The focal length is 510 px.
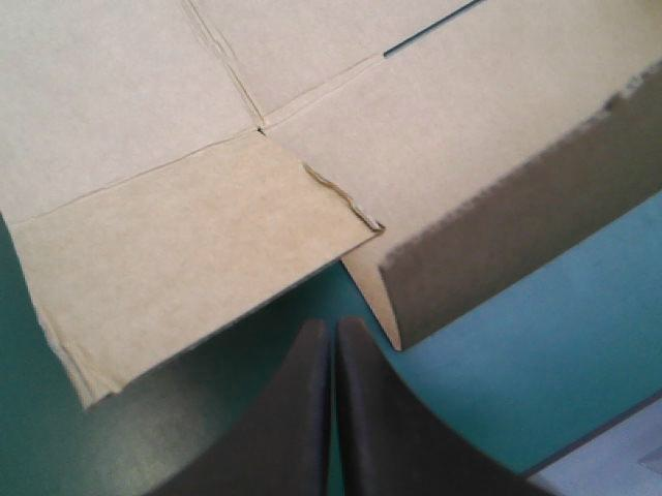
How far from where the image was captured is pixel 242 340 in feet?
0.667

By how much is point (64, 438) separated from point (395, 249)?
148 mm

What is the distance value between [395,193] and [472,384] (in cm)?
8.1

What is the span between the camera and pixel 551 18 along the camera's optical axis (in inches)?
8.73

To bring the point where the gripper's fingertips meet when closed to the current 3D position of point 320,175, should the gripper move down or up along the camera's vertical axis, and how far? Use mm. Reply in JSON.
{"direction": "up", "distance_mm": 51}

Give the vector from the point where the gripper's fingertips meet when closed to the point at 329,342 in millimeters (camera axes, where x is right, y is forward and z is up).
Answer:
(-1, -17, 7)

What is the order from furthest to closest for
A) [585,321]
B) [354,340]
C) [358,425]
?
[585,321] → [354,340] → [358,425]

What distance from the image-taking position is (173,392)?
0.201 meters

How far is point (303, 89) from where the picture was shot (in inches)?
8.74

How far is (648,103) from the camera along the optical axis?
0.213 meters

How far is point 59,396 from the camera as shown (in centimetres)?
20.2

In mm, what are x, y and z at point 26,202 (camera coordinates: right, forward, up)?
(-122, 211, 8)

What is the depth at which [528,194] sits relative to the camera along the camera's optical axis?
209 millimetres

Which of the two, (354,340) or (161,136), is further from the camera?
(161,136)

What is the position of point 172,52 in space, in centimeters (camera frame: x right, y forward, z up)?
(-6.8, 22.8, 7.5)

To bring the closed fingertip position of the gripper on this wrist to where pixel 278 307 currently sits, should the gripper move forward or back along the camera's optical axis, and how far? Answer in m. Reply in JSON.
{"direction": "forward", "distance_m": 0.085}

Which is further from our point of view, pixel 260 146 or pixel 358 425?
pixel 260 146

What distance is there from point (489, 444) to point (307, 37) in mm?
182

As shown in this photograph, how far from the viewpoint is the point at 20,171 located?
0.215 m

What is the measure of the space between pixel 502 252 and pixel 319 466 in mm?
160

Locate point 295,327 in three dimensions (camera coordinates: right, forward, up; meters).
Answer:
(-0.013, 0.204, -0.042)

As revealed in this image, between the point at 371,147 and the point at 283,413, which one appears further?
the point at 371,147

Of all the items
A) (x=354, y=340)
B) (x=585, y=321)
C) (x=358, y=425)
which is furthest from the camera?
(x=585, y=321)

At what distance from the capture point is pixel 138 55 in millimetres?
227

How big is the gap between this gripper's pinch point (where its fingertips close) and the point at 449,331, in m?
0.094

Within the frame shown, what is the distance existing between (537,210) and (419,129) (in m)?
0.058

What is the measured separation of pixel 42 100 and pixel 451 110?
0.575 feet
